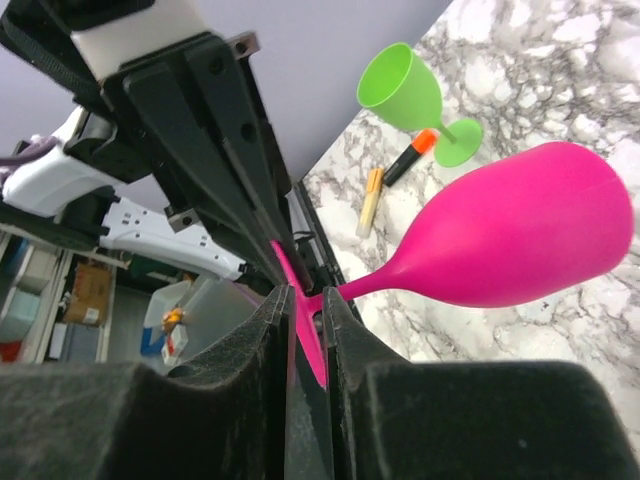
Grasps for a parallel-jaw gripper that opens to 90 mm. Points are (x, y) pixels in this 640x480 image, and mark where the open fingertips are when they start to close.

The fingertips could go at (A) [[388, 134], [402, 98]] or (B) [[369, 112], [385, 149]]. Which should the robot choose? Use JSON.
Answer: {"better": "A", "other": "finger_hits_object"}

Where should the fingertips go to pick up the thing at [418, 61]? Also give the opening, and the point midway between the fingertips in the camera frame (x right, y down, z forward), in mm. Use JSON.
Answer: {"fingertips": [[396, 138], [448, 83]], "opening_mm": 90, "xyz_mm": [125, -166, 495]}

